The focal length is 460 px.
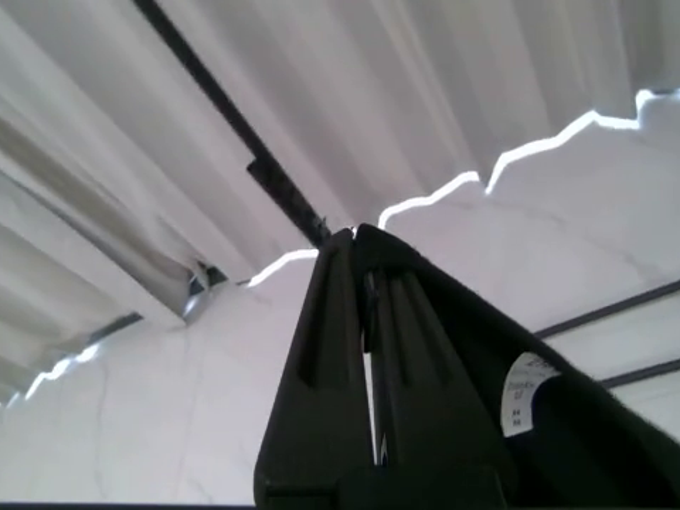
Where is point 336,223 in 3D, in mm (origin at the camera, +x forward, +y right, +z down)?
(1542, -11, -106)

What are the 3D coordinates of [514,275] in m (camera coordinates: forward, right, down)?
(1.202, 0.449, 0.053)

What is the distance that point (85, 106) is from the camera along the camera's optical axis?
1.211 metres

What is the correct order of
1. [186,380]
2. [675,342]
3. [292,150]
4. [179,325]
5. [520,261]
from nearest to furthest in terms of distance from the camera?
[675,342], [520,261], [292,150], [186,380], [179,325]

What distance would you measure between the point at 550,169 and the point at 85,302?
1.744 meters

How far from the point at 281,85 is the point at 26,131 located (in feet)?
2.470

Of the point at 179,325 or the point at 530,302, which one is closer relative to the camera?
the point at 530,302

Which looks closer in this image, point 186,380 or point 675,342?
point 675,342

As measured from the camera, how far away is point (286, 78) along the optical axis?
1.252m

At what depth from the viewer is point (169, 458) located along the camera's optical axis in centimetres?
137.2

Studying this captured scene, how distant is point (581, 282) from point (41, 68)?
1.441 m

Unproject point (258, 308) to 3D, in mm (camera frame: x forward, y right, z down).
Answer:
(1599, -284, 187)

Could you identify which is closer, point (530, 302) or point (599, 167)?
point (530, 302)

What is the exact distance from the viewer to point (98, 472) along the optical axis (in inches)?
58.40

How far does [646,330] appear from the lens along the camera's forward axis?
0.960 m

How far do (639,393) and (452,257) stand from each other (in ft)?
1.872

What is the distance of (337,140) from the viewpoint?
4.593 feet

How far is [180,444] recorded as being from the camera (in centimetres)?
138.6

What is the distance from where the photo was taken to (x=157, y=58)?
1.178 m

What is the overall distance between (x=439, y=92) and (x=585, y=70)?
398 millimetres

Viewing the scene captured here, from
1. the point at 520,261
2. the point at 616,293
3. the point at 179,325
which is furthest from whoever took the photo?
the point at 179,325

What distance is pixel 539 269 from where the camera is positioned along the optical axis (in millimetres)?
1178

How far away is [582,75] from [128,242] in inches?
60.10
